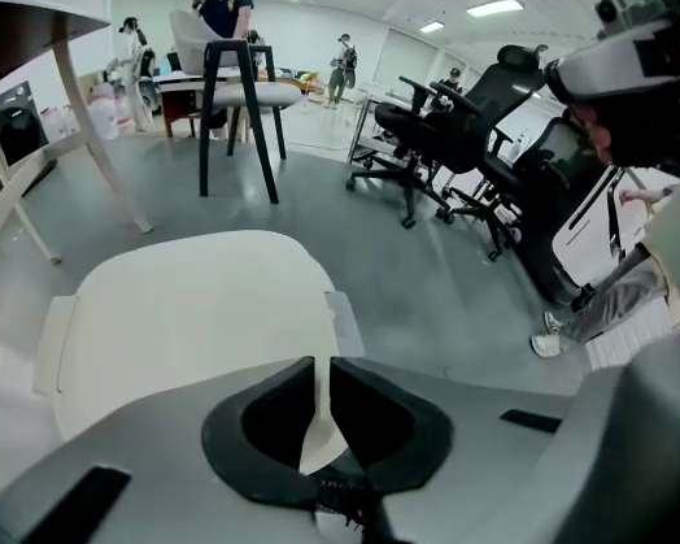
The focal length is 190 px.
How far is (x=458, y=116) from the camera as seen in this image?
0.596 meters

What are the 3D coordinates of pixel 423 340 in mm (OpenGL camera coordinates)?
(299, -246, -663)

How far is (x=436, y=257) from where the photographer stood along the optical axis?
94.1 centimetres

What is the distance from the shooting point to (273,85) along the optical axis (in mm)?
650

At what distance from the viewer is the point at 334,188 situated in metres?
1.029

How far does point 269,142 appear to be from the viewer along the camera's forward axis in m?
1.531

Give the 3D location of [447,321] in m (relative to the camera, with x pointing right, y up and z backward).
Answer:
(0.433, -0.201, -0.741)

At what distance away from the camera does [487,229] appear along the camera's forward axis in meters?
1.330

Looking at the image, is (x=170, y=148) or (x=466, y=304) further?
(x=170, y=148)

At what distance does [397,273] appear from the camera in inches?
31.61

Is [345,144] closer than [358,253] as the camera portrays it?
No

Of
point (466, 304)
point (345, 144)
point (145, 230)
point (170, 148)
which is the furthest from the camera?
point (345, 144)

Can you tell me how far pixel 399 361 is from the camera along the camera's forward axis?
599mm

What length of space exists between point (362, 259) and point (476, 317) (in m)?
0.592

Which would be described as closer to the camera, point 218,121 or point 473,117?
point 473,117

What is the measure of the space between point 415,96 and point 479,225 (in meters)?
1.009

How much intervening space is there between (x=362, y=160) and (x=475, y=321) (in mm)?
1270

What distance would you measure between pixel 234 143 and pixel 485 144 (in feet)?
4.409

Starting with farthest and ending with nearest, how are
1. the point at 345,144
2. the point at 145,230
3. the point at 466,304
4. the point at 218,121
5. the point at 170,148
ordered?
the point at 345,144 → the point at 218,121 → the point at 170,148 → the point at 466,304 → the point at 145,230

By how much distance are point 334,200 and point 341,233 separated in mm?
235

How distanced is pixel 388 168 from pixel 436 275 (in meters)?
0.768

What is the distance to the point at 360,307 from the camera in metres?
0.667

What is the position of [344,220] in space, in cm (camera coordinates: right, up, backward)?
(2.3, 24.3, -89.6)
